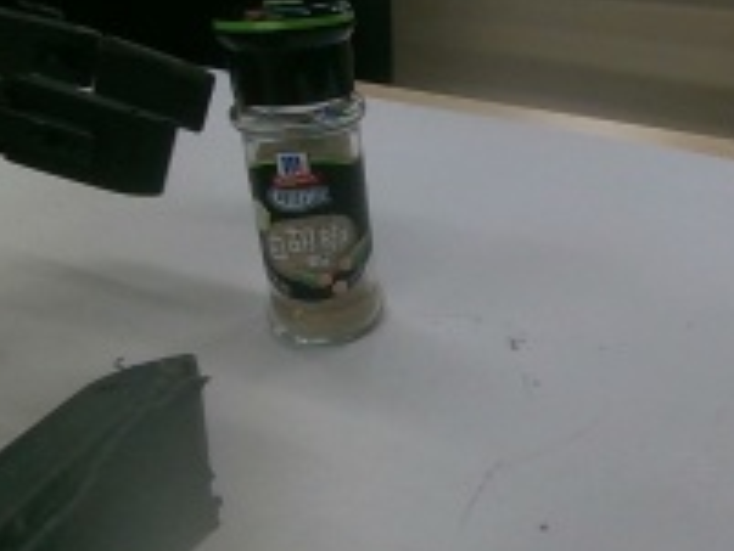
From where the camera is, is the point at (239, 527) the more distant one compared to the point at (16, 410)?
Nope.
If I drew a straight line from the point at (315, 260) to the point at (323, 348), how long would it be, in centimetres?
Around 3.0 cm, point to point.
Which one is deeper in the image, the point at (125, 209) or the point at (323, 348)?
The point at (125, 209) is further away.
